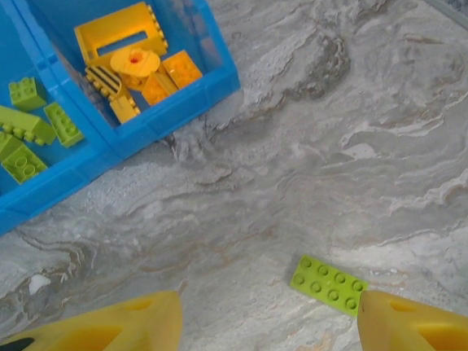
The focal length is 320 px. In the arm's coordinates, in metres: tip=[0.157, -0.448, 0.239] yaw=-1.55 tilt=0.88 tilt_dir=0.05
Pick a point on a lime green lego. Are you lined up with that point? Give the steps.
Lime green lego: pixel (317, 279)
Where the gripper would land if it went straight down: (279, 328)
Error right in the picture ≈ 0.035 m
Error up in the picture ≈ 0.039 m
Picture right, in the arm's axes = (cos(yaw), sin(yaw)) = (cos(-1.55), sin(-1.55)) = (0.021, -1.000)
Picture up, in the arm's axes = (-sin(yaw), cos(yaw)) = (1.000, 0.021)
Move = error right × picture right + error up × picture up = 0.035 × (0.021, -1.000) + 0.039 × (1.000, 0.021) = (0.040, -0.034) m
Goal = tip + move = (0.157, -0.448) + (0.040, -0.034) = (0.197, -0.482) m
Length of the move = √(0.040² + (-0.034)²) = 0.052 m
Lined up (within 0.02 m)? 0.052 ≥ 0.02, so no
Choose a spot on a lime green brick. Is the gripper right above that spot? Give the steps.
Lime green brick: pixel (22, 164)
Where the gripper would land if it went straight down: (279, 328)
Error right in the picture ≈ -0.280 m
Error up in the picture ≈ 0.164 m
Picture right, in the arm's axes = (cos(yaw), sin(yaw)) = (cos(-1.55), sin(-1.55)) = (0.021, -1.000)
Picture up, in the arm's axes = (-sin(yaw), cos(yaw)) = (1.000, 0.021)
Move = error right × picture right + error up × picture up = -0.280 × (0.021, -1.000) + 0.164 × (1.000, 0.021) = (0.158, 0.283) m
Goal = tip + move = (0.157, -0.448) + (0.158, 0.283) = (0.315, -0.165) m
Length of the move = √(0.158² + 0.283²) = 0.324 m
Lined up (within 0.02 m)? 0.324 ≥ 0.02, so no
